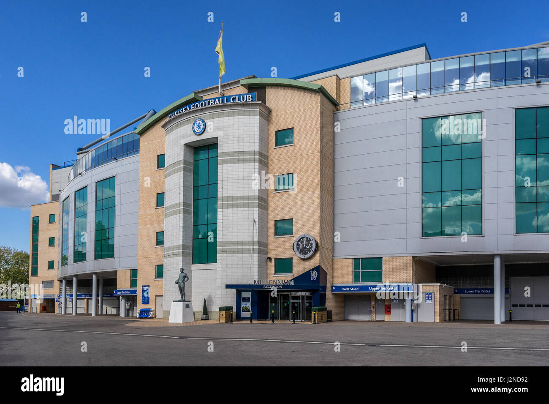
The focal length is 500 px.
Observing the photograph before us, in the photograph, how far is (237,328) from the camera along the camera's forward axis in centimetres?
3247

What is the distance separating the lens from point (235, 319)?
41906mm

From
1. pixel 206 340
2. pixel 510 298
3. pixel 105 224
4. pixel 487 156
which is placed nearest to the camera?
pixel 206 340

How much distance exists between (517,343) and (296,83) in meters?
30.3

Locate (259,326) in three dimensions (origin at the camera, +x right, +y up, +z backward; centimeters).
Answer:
(-105, -870, -3525)

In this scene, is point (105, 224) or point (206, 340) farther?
point (105, 224)

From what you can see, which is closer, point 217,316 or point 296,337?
point 296,337

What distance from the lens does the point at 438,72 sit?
4341 cm

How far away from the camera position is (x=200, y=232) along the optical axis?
4666 centimetres

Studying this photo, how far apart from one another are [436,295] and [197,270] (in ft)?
68.7

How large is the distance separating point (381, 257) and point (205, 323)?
16145 mm

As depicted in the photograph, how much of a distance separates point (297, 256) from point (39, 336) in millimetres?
21922

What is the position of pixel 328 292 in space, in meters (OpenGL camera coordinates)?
(4.69, -7.89, -43.78)

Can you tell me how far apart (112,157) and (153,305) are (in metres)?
21.0

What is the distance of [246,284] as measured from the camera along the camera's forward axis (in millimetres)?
42000

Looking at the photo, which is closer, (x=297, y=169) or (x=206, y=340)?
(x=206, y=340)

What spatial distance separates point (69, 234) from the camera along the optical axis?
71.2 metres

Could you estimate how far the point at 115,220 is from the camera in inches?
2387

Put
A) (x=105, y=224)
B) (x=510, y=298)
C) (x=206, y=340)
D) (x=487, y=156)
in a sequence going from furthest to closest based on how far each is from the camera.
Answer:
(x=105, y=224)
(x=510, y=298)
(x=487, y=156)
(x=206, y=340)

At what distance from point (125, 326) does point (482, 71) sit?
1376 inches

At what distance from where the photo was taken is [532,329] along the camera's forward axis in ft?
103

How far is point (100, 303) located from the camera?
69250 millimetres

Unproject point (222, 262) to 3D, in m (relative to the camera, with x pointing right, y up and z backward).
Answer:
(-4.48, -5.21, -43.53)
